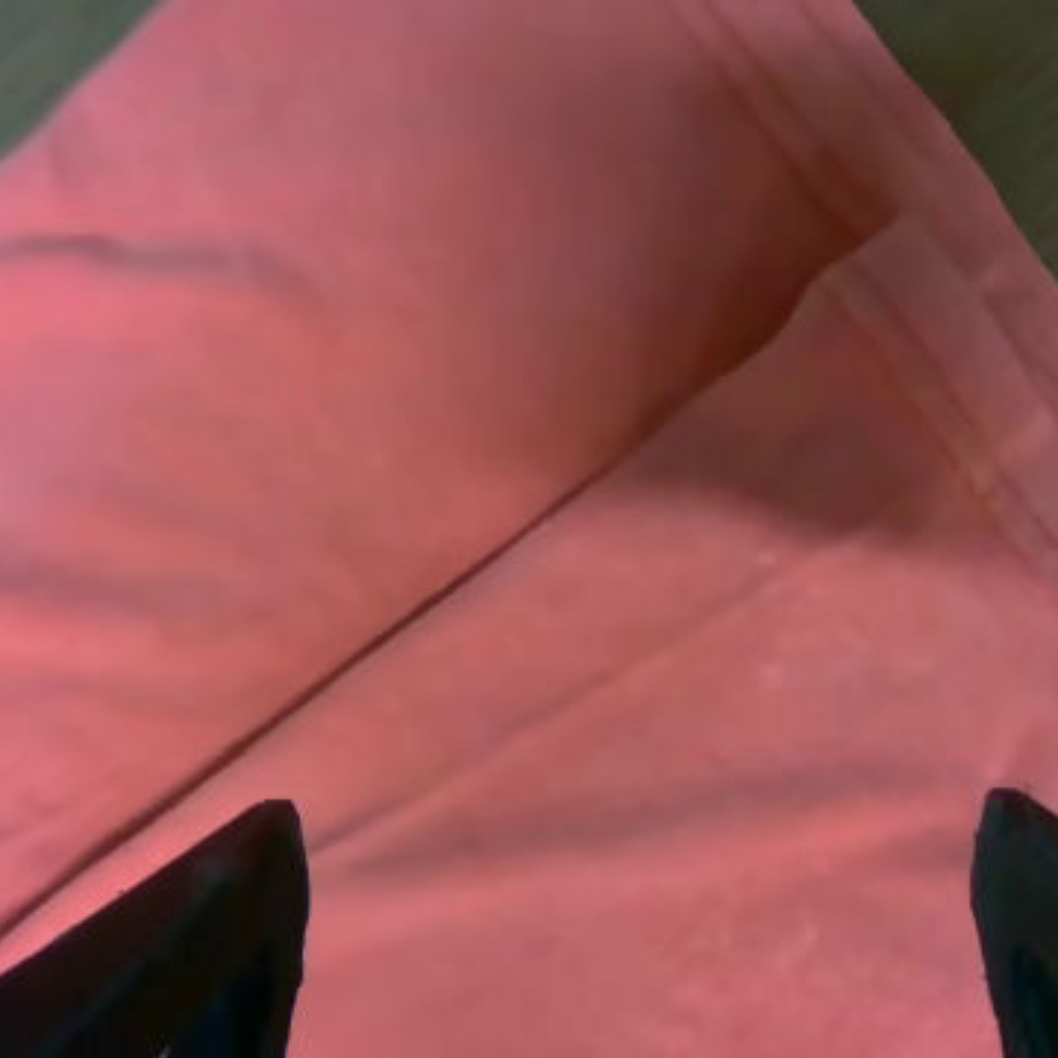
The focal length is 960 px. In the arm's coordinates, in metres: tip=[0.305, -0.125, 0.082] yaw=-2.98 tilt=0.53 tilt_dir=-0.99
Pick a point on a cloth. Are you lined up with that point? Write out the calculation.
Cloth: at (180, 539)
Where the gripper would land: (747, 730)
Gap right in the image ≈ -0.129 m
Gap up in the image ≈ 0.037 m
Image right, in the arm's axes = (cos(yaw), sin(yaw)) = (cos(-2.98), sin(-2.98)) = (-0.987, -0.161)
Image up, in the arm's axes = (-sin(yaw), cos(yaw)) = (0.161, -0.987)
Move = gap right · image right + gap up · image up = -0.129 · (-0.987, -0.161) + 0.037 · (0.161, -0.987) = (0.133, -0.016) m
Target = tip + move = (0.305, -0.125) + (0.133, -0.016) = (0.438, -0.141) m
Length of the move = √(0.133² + (-0.016)²) = 0.134 m
Lined up (within 0.02 m)? 0.134 ≥ 0.02, so no
